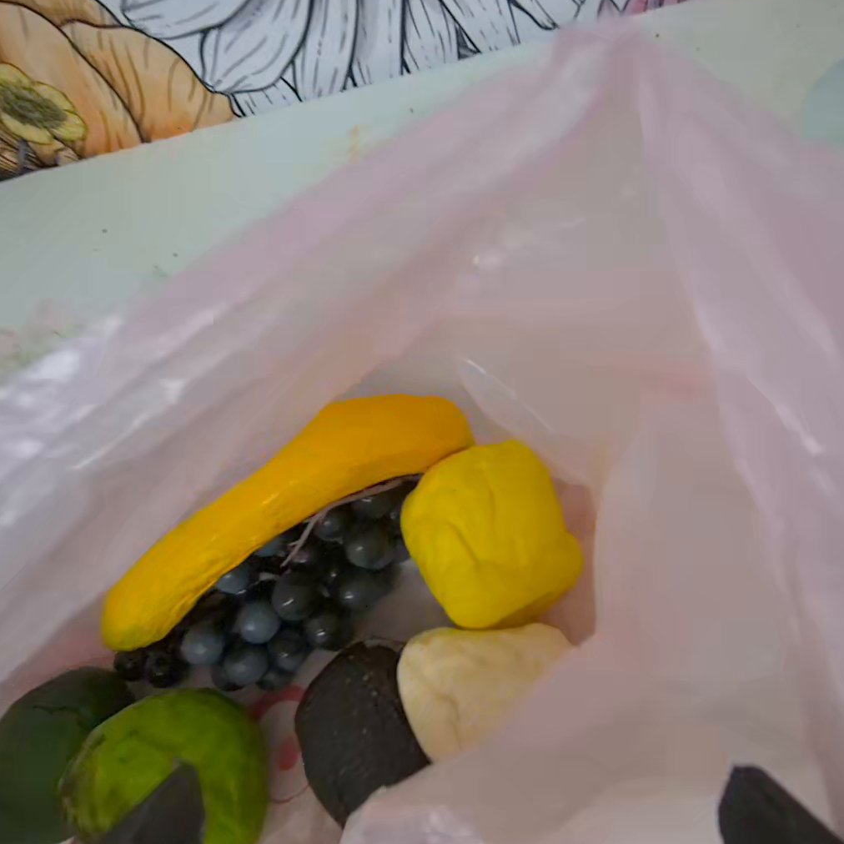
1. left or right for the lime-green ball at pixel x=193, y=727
To bring the tool in line with the lime-green ball at pixel x=193, y=727, nudge it left.
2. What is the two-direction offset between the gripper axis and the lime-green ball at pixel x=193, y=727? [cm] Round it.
Aligning the claw with the lime-green ball at pixel x=193, y=727 in gripper coordinates takes 11 cm left and 10 cm down.
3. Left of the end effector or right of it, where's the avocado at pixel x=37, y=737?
Horizontally, the avocado at pixel x=37, y=737 is offset from the gripper to the left.
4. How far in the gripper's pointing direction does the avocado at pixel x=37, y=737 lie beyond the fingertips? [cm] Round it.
Depth-wise, along the approach, the avocado at pixel x=37, y=737 lies in front of the fingers by 11 cm.
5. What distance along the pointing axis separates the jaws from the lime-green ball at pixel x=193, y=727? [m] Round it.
The lime-green ball at pixel x=193, y=727 lies ahead of the gripper tips, along the gripper axis, by 0.10 m.
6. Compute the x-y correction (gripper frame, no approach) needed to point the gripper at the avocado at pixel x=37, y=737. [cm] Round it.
The in-plane displacement from the gripper axis to the avocado at pixel x=37, y=737 amounts to 19 cm left and 12 cm down.
